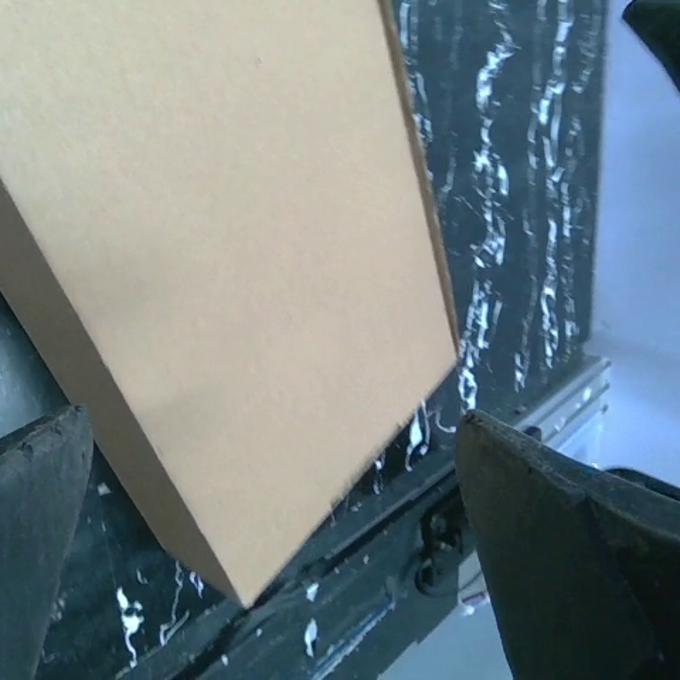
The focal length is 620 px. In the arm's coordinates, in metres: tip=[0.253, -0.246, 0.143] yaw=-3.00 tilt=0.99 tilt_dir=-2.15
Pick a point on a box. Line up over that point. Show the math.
Box: pixel (169, 149)
Where the gripper would land: (119, 369)
Gap right in the image ≈ 0.021 m
Gap up in the image ≈ 0.070 m
Image right, in the arm's axes = (cos(yaw), sin(yaw)) = (cos(-3.00), sin(-3.00)) = (-0.990, -0.141)
Image up, in the arm's axes = (-sin(yaw), cos(yaw)) = (0.141, -0.990)
Move = gap right * image right + gap up * image up = 0.021 * (-0.990, -0.141) + 0.070 * (0.141, -0.990) = (-0.011, -0.072) m
Goal = tip + move = (0.253, -0.246) + (-0.011, -0.072) = (0.242, -0.318) m
Distance to move = sqrt((-0.011)^2 + (-0.072)^2) = 0.073 m
Lined up before moving (within 0.02 m)? 0.073 >= 0.02, so no
